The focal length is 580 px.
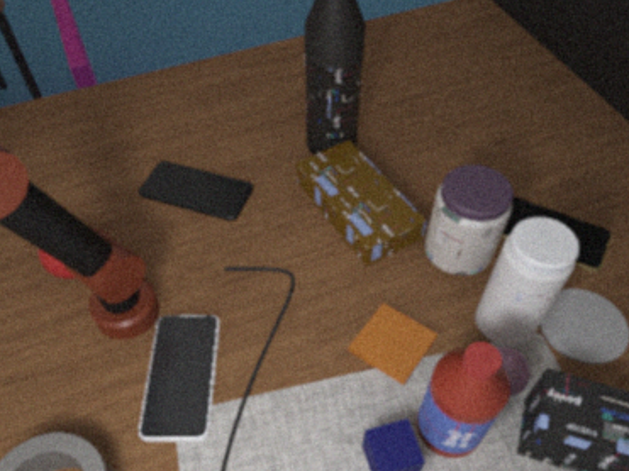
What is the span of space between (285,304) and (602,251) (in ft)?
1.324

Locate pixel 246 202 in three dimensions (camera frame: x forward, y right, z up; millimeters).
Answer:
(795, -93, 44)

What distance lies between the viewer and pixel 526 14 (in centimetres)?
105.3

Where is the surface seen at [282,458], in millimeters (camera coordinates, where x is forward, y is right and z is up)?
(569, -33, -226)

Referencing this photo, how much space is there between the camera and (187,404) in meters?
0.598

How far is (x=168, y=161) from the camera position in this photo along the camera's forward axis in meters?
0.838

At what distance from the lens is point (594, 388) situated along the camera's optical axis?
0.540 metres

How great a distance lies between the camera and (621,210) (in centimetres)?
78.7

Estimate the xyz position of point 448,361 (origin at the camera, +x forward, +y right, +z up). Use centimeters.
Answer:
(51.1, 11.9, -11.3)

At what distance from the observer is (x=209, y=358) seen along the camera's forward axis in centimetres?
63.3

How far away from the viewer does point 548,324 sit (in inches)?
26.28

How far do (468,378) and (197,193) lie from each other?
46.2 centimetres

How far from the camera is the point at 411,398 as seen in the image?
61.1 centimetres

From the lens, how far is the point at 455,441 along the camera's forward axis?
0.535m
